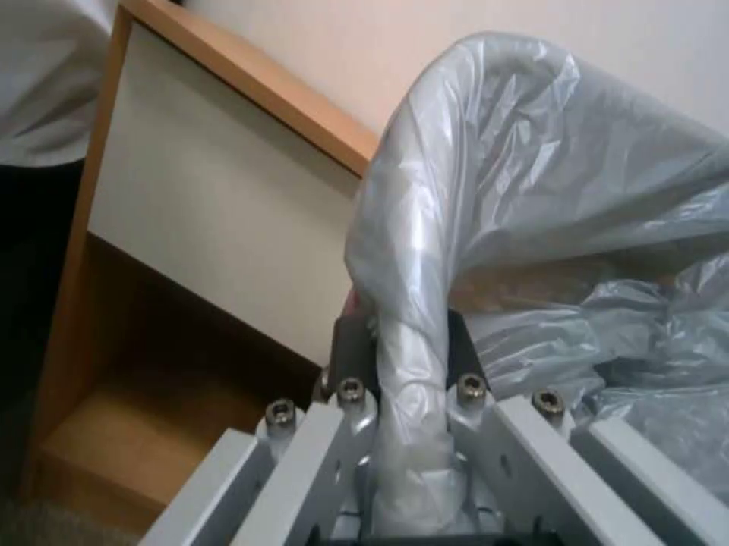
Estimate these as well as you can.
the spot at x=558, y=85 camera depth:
6.3 in
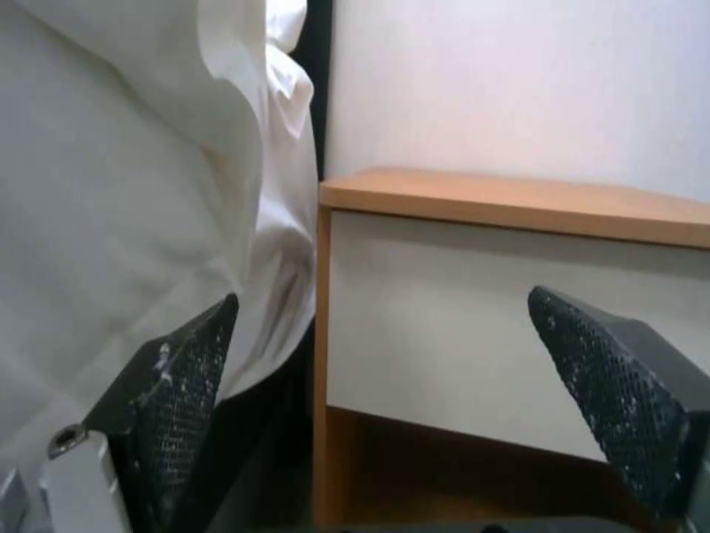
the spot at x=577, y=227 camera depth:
10.9 in
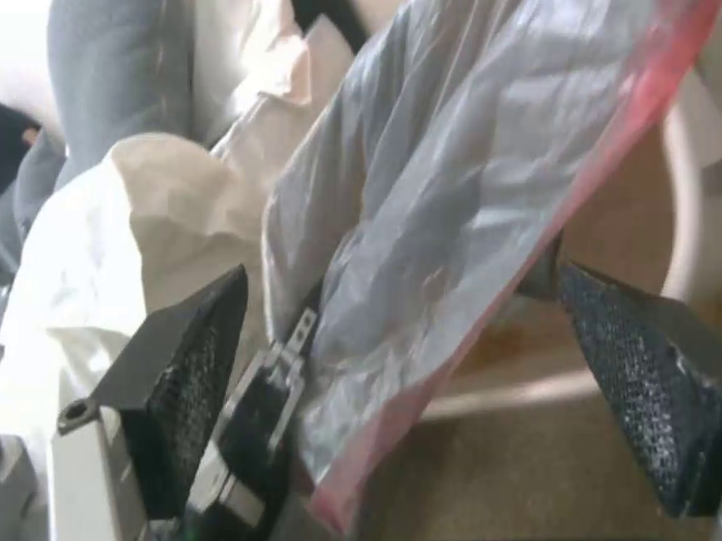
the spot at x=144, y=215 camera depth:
11.4 in
